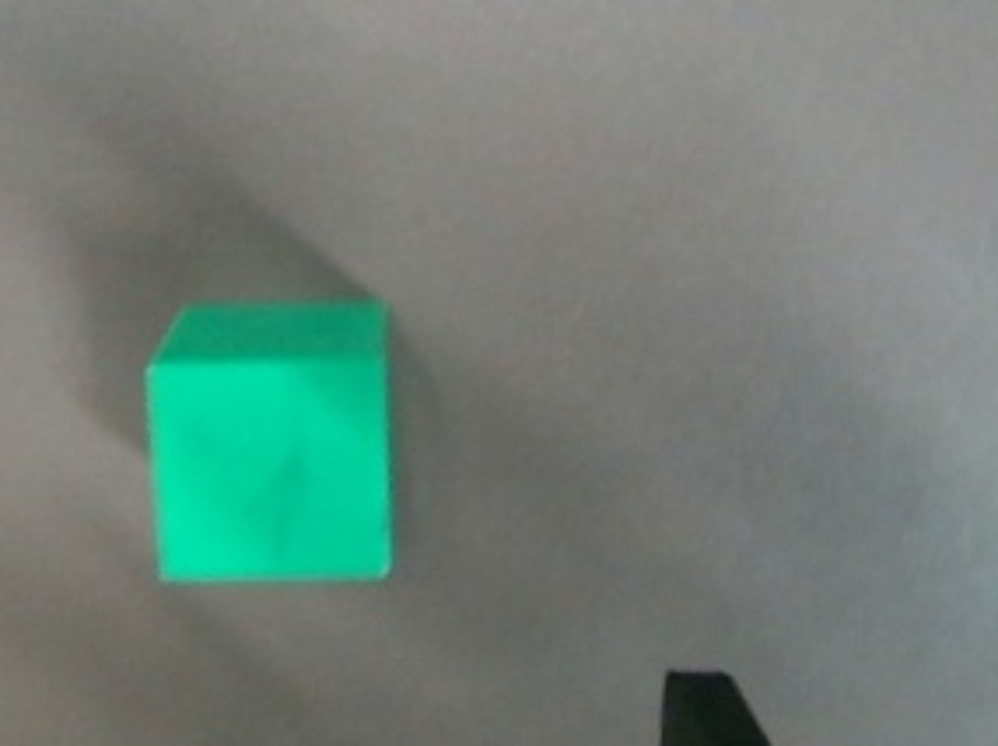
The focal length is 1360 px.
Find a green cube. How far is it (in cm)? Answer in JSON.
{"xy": [274, 450], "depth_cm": 18.3}
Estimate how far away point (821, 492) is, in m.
0.225
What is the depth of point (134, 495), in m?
0.231
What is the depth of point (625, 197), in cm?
21.6
